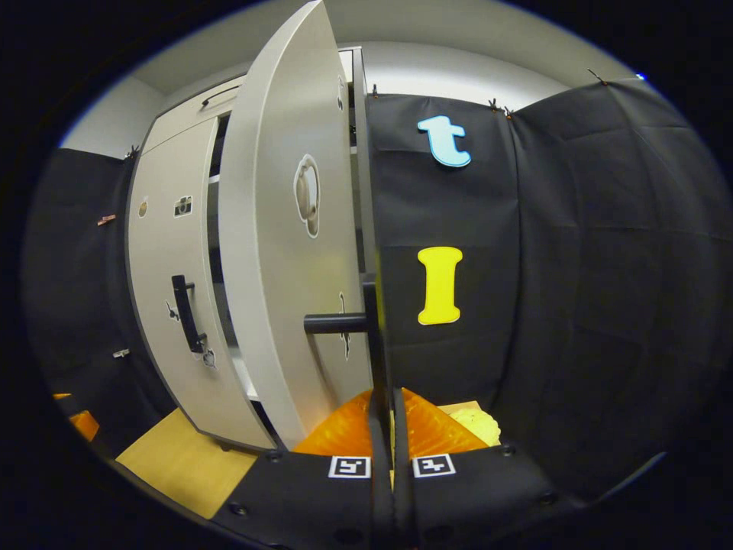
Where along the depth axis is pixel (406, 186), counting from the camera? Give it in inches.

Pixel (406, 186) sits 32.9in from the camera.

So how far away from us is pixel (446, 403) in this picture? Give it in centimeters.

Pixel (446, 403) sits 97.2cm from the camera.

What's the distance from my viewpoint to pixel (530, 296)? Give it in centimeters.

Seen from the camera, pixel (530, 296) lies at a depth of 84.4cm.

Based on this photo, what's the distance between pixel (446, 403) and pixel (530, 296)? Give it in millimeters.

The direct distance between pixel (446, 403) and pixel (530, 296) works out to 683mm.

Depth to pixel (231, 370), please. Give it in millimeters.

The camera sees pixel (231, 370) at a depth of 359mm.

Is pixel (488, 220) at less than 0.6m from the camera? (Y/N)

N

